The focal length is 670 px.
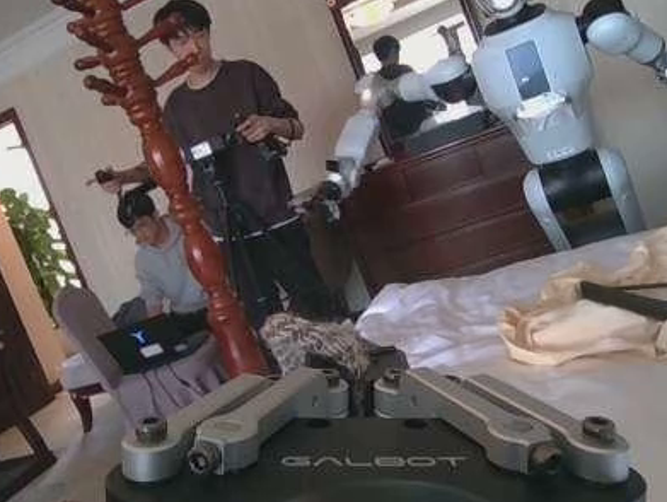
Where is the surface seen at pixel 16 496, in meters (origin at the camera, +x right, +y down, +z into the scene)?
(-1.605, 1.237, 3.411)

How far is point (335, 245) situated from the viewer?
382.0 centimetres

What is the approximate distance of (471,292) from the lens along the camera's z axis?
1627 mm

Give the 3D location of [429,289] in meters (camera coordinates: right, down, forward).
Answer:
(0.245, 0.097, 1.741)

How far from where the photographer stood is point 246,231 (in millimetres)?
2403

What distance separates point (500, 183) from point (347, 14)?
4.149ft

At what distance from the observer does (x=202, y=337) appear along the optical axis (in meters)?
3.136

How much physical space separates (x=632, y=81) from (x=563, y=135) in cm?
180.6

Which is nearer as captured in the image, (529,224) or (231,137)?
(231,137)

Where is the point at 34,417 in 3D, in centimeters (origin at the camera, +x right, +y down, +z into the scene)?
(-216.5, 120.5, 486.9)

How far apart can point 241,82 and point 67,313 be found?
140.5cm

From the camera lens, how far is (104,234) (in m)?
4.550

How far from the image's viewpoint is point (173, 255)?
11.631 feet

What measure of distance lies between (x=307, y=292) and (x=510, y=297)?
45.71 inches

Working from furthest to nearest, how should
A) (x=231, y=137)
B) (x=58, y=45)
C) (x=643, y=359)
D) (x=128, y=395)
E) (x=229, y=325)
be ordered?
(x=58, y=45)
(x=128, y=395)
(x=231, y=137)
(x=229, y=325)
(x=643, y=359)

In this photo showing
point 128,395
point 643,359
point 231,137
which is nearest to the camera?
point 643,359

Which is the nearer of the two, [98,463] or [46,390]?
[98,463]

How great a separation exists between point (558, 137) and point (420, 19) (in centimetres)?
191.8

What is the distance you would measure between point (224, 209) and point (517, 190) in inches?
58.35

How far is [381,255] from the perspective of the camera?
11.348 ft

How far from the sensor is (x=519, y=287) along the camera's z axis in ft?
5.032

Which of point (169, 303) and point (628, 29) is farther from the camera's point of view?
point (169, 303)

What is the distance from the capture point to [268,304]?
2466mm
